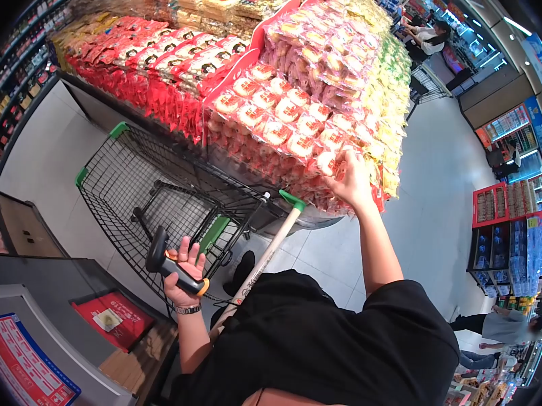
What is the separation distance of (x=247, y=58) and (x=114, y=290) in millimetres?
1457

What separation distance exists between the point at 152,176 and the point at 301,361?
1.07 meters

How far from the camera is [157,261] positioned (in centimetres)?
37.0

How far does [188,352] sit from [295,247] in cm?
118.9

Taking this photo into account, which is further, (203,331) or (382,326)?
(203,331)

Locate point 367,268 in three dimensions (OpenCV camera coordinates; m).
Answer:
(0.217, 0.146, 0.417)

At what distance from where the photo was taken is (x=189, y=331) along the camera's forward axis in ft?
1.24

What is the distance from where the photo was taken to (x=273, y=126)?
45.6 cm

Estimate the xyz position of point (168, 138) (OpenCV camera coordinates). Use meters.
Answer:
(-0.423, -0.270, 0.764)

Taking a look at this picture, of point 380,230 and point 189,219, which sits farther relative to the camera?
point 189,219

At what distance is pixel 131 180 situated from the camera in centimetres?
88.8

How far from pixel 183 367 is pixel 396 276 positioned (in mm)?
541

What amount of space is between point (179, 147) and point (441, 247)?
2903 mm

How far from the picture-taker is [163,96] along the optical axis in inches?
18.80

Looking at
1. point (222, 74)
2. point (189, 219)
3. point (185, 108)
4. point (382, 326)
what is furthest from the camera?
point (189, 219)

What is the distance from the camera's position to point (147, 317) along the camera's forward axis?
3.118 feet

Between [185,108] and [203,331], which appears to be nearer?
[203,331]

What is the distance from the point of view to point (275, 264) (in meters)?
1.43

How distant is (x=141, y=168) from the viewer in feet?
3.00

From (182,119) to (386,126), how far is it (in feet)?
2.04

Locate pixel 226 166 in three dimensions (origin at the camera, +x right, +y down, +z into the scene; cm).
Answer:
(-16.0, -13.3, 74.3)

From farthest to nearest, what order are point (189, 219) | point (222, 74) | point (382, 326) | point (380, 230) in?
point (189, 219) > point (222, 74) > point (380, 230) > point (382, 326)

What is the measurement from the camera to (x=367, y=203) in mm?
397
